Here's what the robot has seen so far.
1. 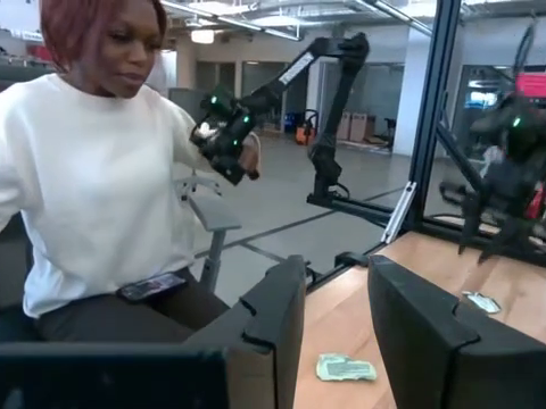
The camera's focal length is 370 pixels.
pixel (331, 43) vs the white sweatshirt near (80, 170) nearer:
the white sweatshirt near (80, 170)
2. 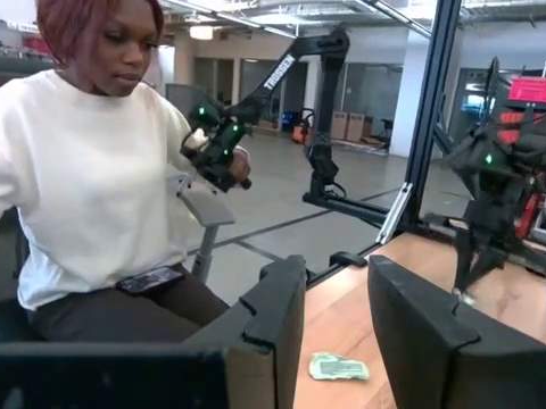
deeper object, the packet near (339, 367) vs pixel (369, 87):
pixel (369, 87)
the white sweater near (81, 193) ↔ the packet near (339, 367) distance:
0.48 metres
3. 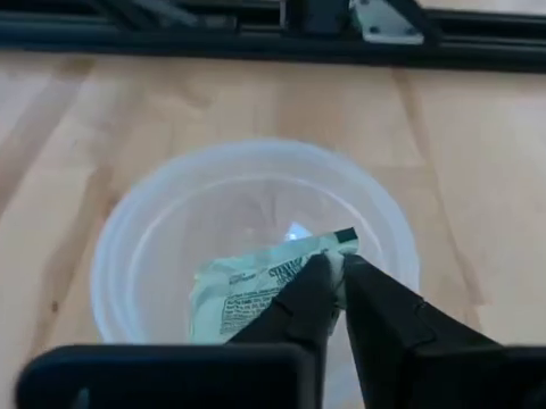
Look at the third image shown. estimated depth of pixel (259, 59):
0.28 metres
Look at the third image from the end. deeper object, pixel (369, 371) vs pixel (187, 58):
pixel (187, 58)
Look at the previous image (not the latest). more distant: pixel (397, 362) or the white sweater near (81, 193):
the white sweater near (81, 193)
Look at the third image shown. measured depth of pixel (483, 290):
0.16 metres
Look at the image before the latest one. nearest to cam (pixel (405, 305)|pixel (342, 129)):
pixel (405, 305)
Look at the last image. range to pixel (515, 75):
0.28 metres
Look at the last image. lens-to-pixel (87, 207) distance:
0.19 metres
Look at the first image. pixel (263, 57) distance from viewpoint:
5.09 metres
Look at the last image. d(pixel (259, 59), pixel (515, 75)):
0.21 metres
